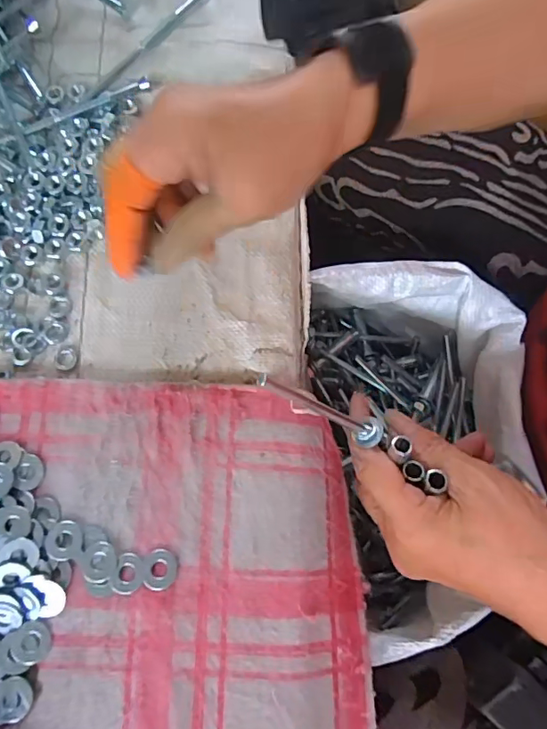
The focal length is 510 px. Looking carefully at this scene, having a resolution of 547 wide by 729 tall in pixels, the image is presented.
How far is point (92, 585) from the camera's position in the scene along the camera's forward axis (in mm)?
265

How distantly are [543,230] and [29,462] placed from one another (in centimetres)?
39.1

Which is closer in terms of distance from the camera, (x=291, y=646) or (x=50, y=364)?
(x=291, y=646)

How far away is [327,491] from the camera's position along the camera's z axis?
0.29m

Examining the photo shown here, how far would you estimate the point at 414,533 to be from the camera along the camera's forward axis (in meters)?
0.27

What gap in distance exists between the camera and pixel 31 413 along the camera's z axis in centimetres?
28.7

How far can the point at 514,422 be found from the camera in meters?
0.35

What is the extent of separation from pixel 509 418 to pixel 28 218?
34.3 cm

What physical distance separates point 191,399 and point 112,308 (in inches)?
3.08

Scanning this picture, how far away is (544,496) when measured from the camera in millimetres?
336

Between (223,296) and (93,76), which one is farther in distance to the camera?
(93,76)

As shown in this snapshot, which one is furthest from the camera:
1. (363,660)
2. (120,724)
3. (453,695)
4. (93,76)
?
(93,76)

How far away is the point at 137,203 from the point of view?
23.9 cm

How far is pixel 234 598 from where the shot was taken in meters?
0.27

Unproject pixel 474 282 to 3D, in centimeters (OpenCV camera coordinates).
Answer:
(14.2, -6.0, 35.7)

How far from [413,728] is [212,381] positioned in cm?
23.1

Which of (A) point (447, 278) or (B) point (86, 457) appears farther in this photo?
(A) point (447, 278)

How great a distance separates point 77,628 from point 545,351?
34.4 cm

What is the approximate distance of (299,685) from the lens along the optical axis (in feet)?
0.84

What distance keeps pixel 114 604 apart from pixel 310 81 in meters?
0.28

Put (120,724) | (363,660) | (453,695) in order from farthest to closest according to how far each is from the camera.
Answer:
(453,695) > (363,660) > (120,724)

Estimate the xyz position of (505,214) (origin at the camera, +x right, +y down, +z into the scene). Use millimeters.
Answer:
(178, -117, 385)

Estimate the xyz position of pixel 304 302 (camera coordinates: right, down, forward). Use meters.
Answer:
(0.019, -0.041, 0.321)
